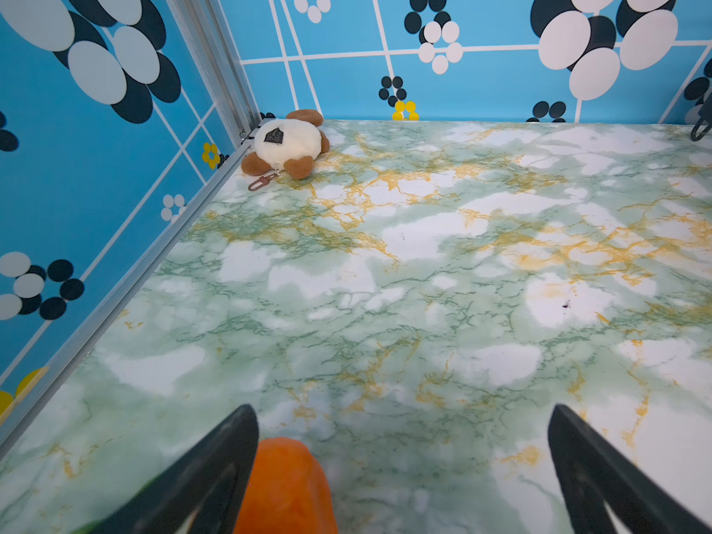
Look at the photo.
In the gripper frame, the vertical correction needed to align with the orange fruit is 3.4 centimeters down.
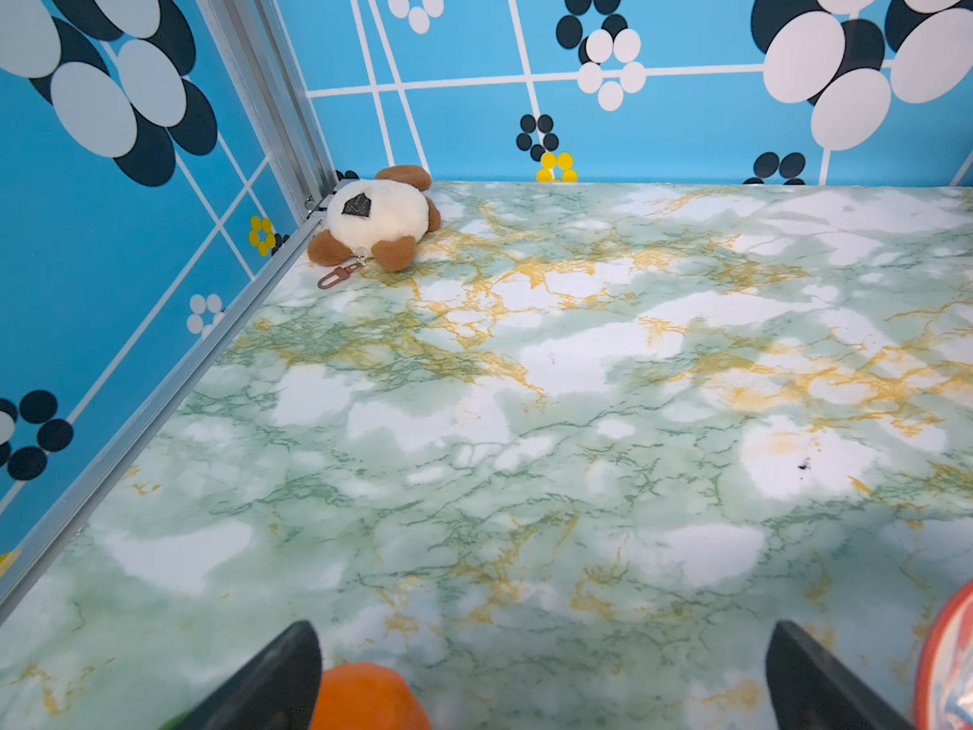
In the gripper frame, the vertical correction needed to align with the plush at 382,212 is 4.6 centimeters up.
